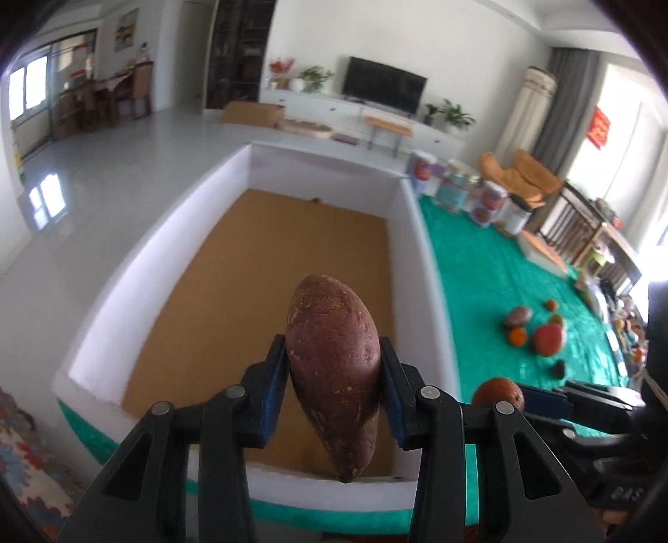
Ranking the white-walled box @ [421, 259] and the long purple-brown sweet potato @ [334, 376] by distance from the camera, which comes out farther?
The white-walled box
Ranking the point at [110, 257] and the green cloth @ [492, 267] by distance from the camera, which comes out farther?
The point at [110, 257]
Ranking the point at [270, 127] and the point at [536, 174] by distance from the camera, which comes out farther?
The point at [270, 127]
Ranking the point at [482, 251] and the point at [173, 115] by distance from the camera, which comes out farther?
The point at [173, 115]
